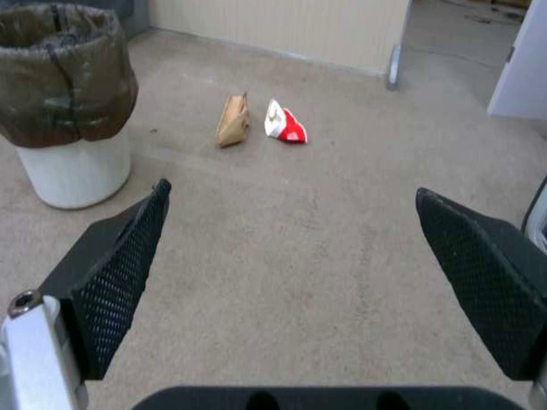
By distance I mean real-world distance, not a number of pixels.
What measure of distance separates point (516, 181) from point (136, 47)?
4.915ft

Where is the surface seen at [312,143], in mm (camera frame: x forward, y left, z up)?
(888, -119, 139)

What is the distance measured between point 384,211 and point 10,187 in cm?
86.0

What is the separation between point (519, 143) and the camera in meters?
1.028

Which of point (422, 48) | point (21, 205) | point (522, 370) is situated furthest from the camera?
point (422, 48)

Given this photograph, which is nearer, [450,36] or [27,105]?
[27,105]

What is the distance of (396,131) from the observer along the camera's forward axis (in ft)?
3.258

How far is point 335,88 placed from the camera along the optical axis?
3.928 feet

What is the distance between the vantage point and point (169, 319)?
47.8 cm

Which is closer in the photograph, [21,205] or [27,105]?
[27,105]

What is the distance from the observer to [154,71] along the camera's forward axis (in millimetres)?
1148

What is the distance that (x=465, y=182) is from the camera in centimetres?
82.8

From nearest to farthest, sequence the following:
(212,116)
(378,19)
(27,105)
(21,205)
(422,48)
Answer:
(27,105)
(21,205)
(212,116)
(378,19)
(422,48)

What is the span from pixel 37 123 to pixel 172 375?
404 mm

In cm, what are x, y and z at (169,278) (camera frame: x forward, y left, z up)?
(53.1, 18.9, -10.0)

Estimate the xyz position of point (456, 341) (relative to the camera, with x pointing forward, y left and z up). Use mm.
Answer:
(494, -311, -174)

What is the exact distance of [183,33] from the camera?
1493mm

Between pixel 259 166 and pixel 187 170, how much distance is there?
0.187m

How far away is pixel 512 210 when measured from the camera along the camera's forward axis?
758 mm

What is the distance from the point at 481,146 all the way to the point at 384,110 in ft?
1.096

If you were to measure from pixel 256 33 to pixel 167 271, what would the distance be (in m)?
1.137

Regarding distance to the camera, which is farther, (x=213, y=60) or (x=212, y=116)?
(x=213, y=60)

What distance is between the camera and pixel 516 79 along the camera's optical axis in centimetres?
112.2
